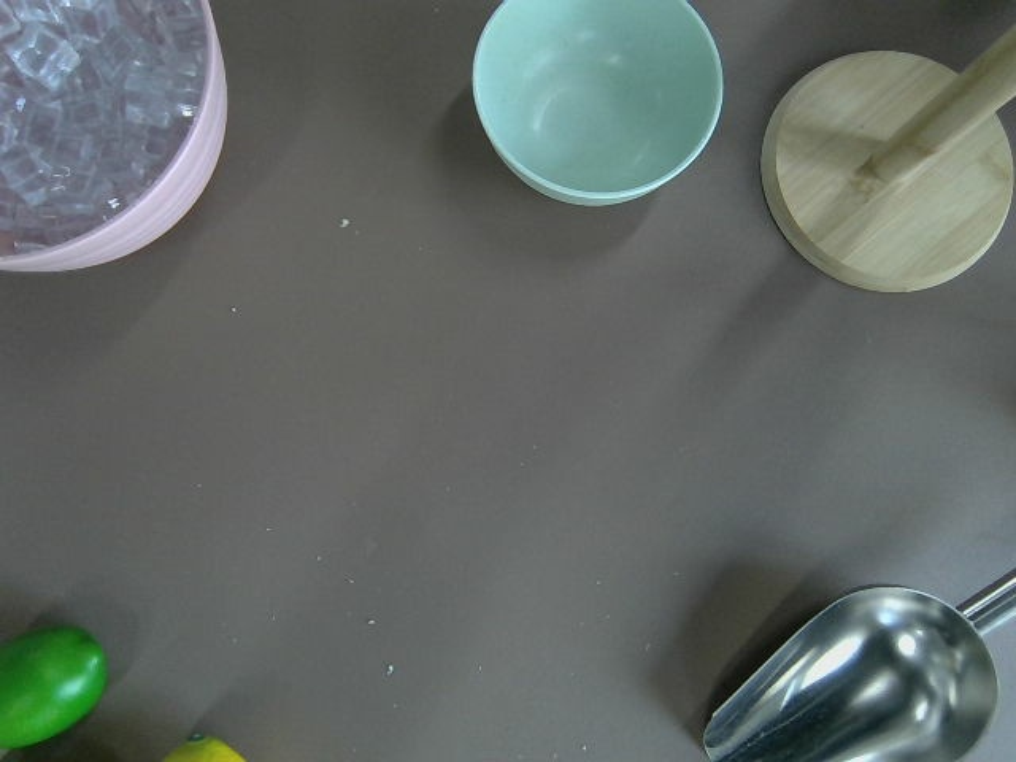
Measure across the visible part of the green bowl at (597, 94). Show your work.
Actual size ≈ 13.1 cm
Opposite edges: (475, 102), (721, 102)
Size in pixels = 721 − 475 = 246 px
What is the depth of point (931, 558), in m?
0.414
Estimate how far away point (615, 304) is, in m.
0.431
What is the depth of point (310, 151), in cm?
44.1
